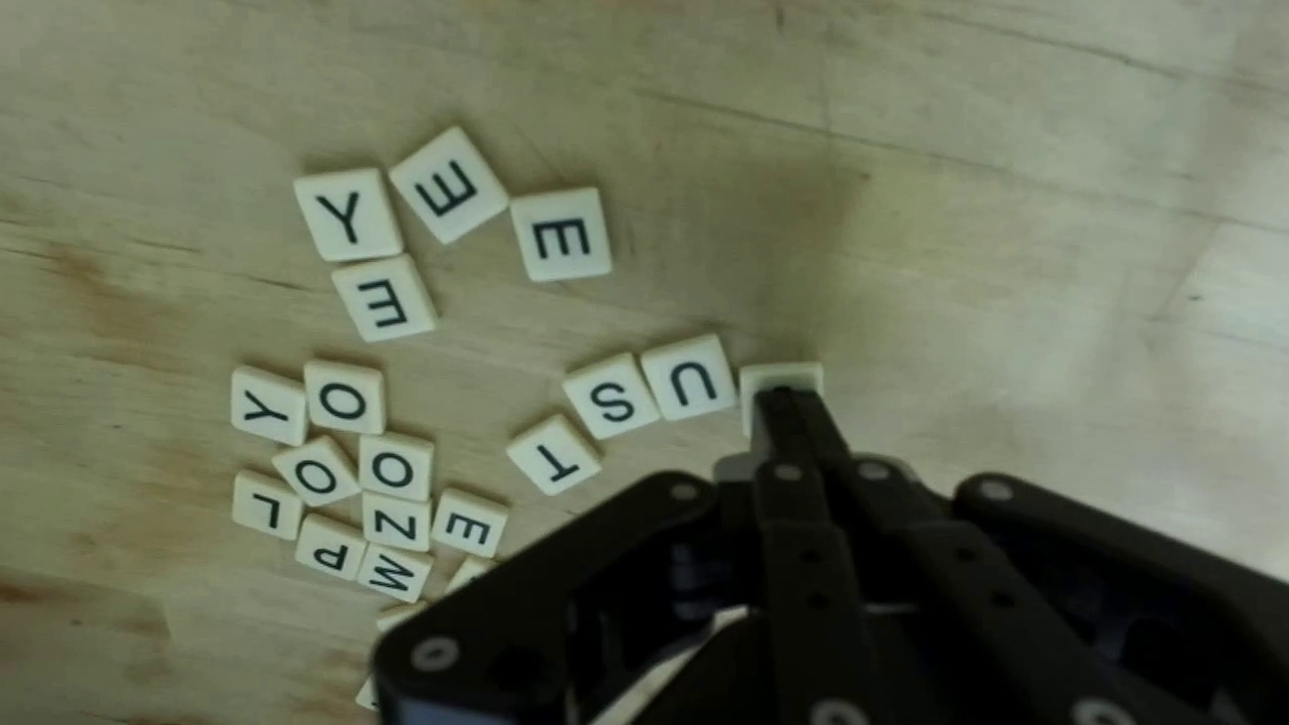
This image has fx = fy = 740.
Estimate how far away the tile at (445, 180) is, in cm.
14.8
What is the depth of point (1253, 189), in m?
0.140
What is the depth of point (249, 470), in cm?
20.5
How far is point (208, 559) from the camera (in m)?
0.228
